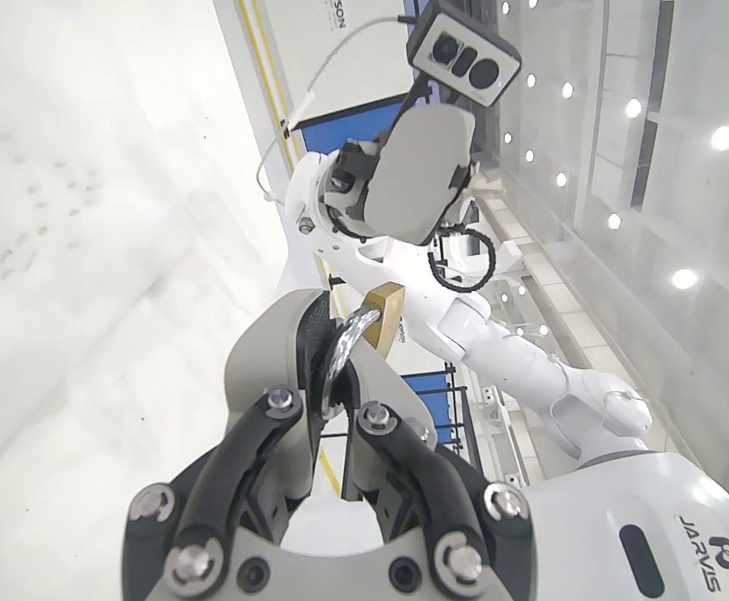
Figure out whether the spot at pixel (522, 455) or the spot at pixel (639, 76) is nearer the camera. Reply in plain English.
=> Of the spot at pixel (639, 76) and the spot at pixel (522, 455), the lower depth value goes to the spot at pixel (639, 76).
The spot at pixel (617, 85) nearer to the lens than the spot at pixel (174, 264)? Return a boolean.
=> False
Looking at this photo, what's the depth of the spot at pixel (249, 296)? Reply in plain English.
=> The image puts the spot at pixel (249, 296) at a depth of 19.6 in.
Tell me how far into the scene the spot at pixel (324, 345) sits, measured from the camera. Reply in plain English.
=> Along the camera's viewing axis, the spot at pixel (324, 345) is 4.6 in out.
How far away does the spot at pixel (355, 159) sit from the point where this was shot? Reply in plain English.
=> The camera sees the spot at pixel (355, 159) at a depth of 7.6 in.
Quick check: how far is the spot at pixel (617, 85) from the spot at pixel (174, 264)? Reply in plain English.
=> Measured in 3D, the distance from the spot at pixel (617, 85) to the spot at pixel (174, 264) is 219.6 in.
